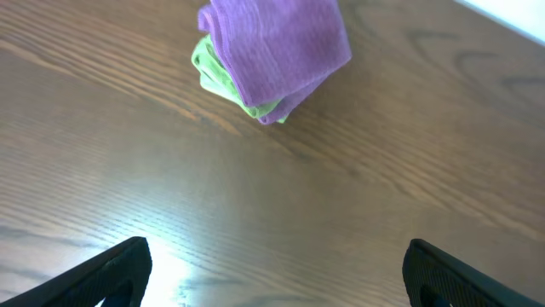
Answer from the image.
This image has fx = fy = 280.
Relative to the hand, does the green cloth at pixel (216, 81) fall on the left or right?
left
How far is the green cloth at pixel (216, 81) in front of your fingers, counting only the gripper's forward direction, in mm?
approximately 242 mm
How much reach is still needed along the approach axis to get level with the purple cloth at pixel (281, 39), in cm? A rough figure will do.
approximately 25 cm
